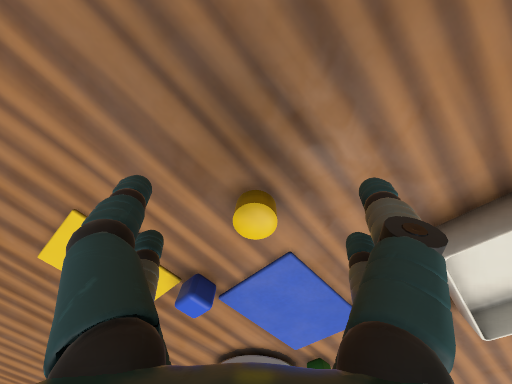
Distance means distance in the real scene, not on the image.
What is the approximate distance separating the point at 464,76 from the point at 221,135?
183 mm

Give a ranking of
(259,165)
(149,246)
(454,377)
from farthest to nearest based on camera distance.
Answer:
(454,377) → (259,165) → (149,246)

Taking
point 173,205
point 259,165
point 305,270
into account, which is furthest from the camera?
point 305,270

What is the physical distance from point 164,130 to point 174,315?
261 mm

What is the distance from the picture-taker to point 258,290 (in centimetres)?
25.7

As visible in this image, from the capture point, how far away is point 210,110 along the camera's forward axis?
0.549 ft

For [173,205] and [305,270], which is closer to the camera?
[173,205]

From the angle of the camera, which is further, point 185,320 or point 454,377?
point 454,377

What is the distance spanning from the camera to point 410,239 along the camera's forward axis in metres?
0.064

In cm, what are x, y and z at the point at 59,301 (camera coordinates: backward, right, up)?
(-4.7, -4.4, -2.5)

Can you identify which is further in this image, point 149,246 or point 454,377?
point 454,377

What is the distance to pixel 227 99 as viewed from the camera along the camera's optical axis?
0.535 ft

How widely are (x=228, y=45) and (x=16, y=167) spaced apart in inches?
8.96

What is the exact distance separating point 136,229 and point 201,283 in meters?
0.186

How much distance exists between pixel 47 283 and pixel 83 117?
0.247 meters

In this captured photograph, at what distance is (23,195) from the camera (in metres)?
0.213

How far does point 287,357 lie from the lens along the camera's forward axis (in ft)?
1.116

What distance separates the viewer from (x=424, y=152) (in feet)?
0.578

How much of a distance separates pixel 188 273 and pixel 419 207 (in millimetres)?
260

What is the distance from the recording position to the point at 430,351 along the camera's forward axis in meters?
0.038

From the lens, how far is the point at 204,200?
207 millimetres

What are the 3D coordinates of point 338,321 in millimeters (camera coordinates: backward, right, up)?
(-280, 110, -173)

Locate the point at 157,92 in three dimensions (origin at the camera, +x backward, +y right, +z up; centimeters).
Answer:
(-16.3, -7.6, 7.7)
